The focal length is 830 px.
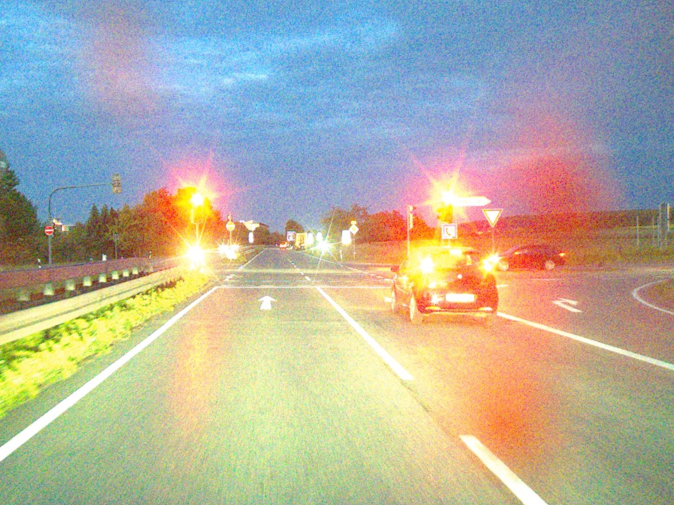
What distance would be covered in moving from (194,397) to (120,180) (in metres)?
53.6

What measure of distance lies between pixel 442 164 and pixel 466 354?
24394mm

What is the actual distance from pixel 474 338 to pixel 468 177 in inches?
882

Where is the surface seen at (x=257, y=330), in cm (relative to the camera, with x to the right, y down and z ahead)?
(-140, 132, 1458)

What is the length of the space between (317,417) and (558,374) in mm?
3932

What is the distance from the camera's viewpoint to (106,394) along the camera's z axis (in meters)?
8.29

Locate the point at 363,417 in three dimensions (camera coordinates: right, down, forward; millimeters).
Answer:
(227, 1399, 7342)

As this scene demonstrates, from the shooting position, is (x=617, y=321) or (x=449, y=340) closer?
(x=449, y=340)

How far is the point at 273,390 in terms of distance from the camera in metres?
8.63

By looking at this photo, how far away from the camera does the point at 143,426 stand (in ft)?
22.5

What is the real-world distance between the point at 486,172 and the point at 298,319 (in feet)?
66.9

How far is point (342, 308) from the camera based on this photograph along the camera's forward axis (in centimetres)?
1961

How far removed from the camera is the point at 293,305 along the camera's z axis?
67.5ft

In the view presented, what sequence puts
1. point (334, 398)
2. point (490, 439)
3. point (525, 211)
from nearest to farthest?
point (490, 439) → point (334, 398) → point (525, 211)

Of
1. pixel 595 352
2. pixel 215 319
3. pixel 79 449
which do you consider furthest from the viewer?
pixel 215 319

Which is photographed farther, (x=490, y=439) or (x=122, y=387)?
(x=122, y=387)

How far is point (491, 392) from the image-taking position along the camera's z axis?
8661 millimetres

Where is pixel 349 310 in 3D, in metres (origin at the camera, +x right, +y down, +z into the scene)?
(0.29, 1.26, 18.71)

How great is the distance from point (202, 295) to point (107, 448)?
1730cm

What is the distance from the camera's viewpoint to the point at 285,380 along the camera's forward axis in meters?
9.30

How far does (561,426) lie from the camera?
7120 millimetres

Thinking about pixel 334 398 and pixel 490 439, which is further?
pixel 334 398

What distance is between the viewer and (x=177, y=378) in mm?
9362
